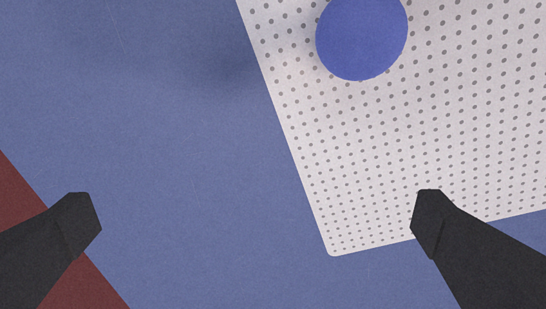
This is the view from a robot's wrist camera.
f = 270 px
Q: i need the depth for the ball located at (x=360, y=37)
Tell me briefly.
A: Somewhere near 0.152m.
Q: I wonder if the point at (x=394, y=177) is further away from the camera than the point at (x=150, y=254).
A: No.
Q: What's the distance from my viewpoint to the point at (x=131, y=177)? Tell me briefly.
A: That's 0.267m.
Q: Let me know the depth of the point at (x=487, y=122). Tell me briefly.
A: It's about 0.234m away.
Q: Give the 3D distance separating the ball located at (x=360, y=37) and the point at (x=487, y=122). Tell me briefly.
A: They're about 0.162m apart.
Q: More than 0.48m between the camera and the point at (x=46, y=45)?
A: No.
